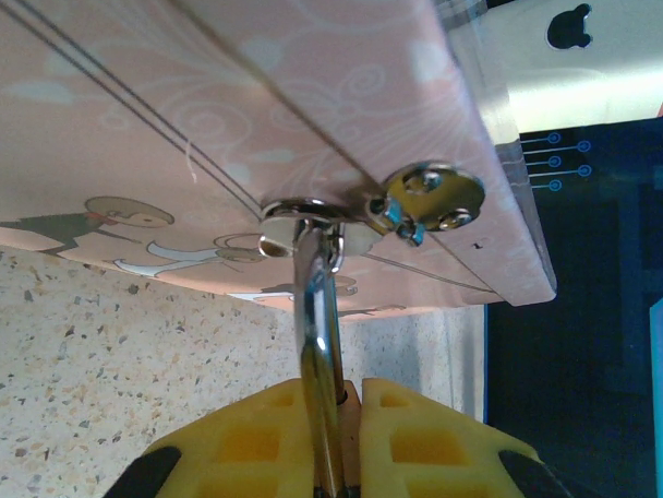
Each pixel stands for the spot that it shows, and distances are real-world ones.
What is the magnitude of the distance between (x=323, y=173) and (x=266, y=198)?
0.013 meters

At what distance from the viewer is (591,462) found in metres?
0.569

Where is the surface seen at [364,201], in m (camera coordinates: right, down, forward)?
(0.005, -0.007, 0.067)

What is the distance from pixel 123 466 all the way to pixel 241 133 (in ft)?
0.425

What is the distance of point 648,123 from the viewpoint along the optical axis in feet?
1.900

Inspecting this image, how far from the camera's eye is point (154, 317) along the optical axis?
145 mm

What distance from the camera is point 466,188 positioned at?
61 mm

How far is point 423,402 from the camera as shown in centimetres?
7.8

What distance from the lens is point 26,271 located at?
0.368ft

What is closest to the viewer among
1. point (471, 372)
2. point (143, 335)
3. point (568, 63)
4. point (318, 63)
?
point (318, 63)

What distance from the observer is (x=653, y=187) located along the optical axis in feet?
1.866

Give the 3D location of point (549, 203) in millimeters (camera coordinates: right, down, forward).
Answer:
(327, -68, 634)

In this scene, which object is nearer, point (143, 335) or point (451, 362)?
point (143, 335)

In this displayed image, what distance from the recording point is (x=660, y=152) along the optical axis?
0.569m

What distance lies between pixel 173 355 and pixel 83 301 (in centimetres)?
3.9

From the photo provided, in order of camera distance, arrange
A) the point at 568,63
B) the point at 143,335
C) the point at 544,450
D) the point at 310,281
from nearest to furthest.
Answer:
the point at 310,281, the point at 143,335, the point at 568,63, the point at 544,450

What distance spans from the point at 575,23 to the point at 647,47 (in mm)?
70

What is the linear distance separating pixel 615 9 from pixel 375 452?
0.499 m

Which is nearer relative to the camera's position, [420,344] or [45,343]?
[45,343]

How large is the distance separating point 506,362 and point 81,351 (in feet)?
2.079

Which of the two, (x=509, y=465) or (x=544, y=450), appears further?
(x=544, y=450)

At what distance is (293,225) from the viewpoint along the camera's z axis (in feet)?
0.228

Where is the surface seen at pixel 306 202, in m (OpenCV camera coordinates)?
(-0.004, -0.007, 0.069)
